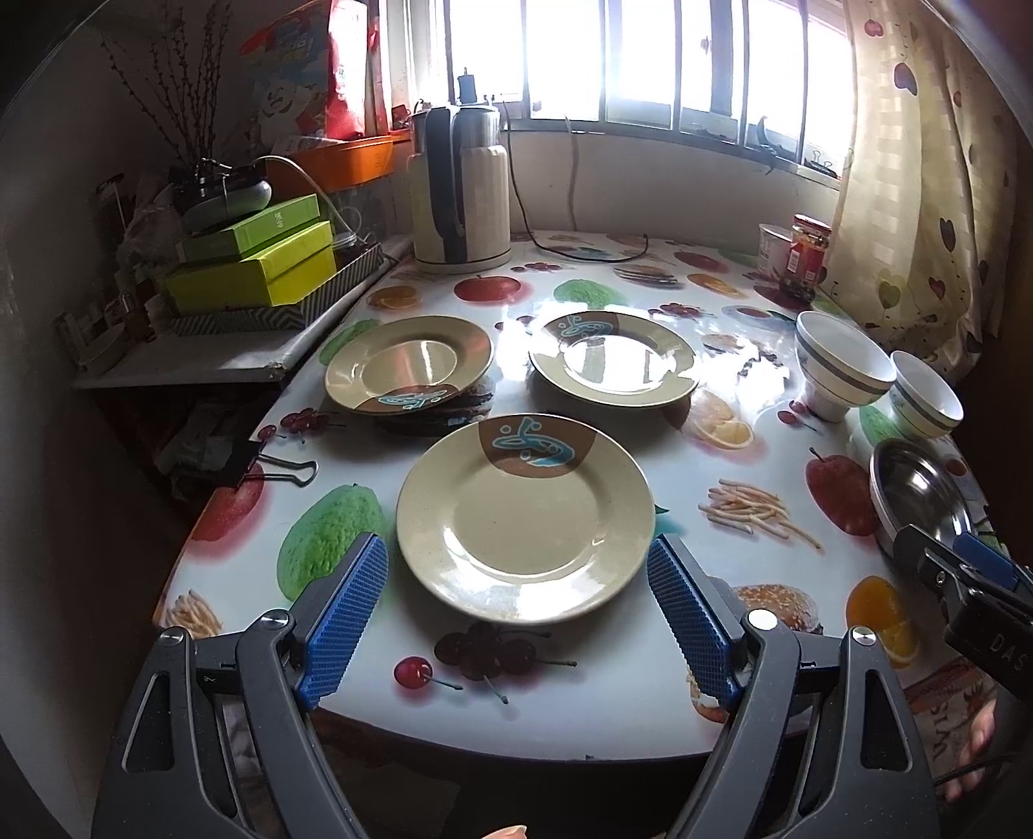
Tell me if the plain beige plate at x=525, y=517 would slide into a 10 inches opening without touching the sides. (yes/no)
=> Yes
What depth would a depth sensor at the camera report for the plain beige plate at x=525, y=517? Reply in plain English.
=> Approximately 9.0 inches.
